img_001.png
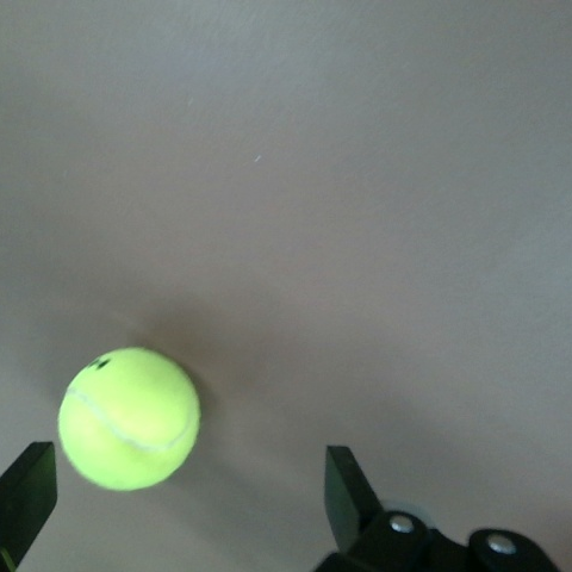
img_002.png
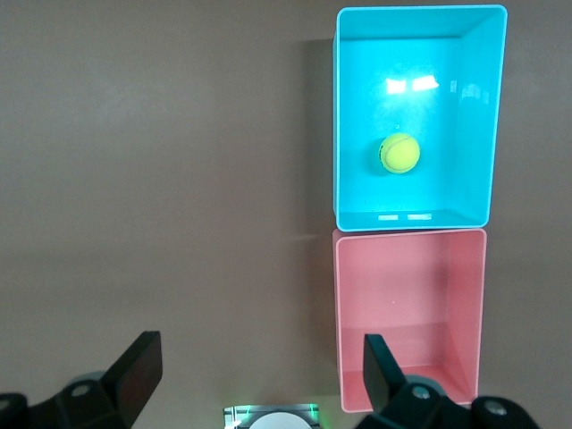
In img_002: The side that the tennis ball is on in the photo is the right.
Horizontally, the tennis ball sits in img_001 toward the left.
